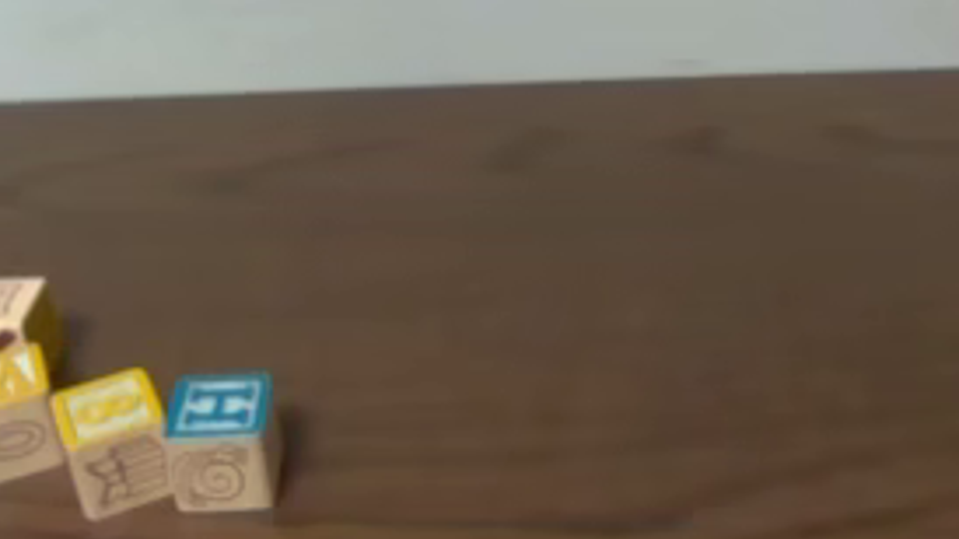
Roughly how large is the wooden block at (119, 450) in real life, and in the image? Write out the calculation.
Actual size ≈ 4.0 cm
Opposite edges: (97, 384), (138, 507)
Size in the image = √((138 − 97)² + (507 − 384)²) = 130 px
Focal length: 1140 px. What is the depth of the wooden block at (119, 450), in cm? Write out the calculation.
Distance from the camera = focal length × actual size / size in the image = 1140 × 4.0 / 130 = 35.1 cm
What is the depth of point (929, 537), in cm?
32.0
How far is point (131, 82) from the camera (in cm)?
61.2
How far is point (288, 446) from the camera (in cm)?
36.9
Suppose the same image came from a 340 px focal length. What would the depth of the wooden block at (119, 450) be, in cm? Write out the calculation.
Distance from the camera = focal length × actual size / size in the image = 340 × 4.0 / 130 = 10.5 cm
